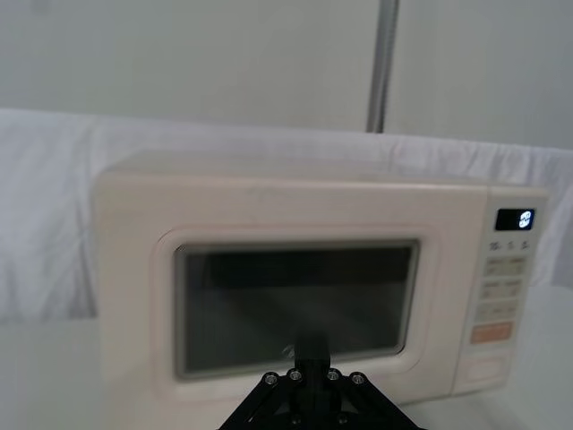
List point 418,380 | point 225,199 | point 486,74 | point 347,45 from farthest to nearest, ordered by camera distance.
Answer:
1. point 486,74
2. point 347,45
3. point 418,380
4. point 225,199

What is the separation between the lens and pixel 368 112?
92.5cm

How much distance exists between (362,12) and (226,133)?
1.699 feet

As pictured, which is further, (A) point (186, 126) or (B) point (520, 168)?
(B) point (520, 168)

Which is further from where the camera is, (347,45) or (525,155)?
(347,45)

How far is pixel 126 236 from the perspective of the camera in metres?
0.257

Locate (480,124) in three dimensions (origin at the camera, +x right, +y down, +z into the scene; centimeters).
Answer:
(53.9, -25.6, 99.2)

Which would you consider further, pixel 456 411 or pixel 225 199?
pixel 456 411

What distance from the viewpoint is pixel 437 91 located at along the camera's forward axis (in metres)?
0.945

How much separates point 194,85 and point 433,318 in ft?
2.271

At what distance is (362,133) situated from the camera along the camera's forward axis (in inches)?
26.95

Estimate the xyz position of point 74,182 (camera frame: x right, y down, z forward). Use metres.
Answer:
(-0.341, -0.053, 0.560)

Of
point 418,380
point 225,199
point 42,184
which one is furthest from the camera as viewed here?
point 42,184

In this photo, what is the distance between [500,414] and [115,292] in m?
0.419

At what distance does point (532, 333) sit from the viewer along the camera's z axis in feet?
1.921

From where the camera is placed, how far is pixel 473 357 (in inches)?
15.46

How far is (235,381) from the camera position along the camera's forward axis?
32.0cm

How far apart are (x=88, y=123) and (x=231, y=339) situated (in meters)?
0.441

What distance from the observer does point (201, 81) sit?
80.0 centimetres

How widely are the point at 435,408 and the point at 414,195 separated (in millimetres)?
246

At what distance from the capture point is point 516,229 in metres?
0.370

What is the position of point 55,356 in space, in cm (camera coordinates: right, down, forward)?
(-29.8, 17.9, 44.7)

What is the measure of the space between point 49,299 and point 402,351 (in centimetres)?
56.2
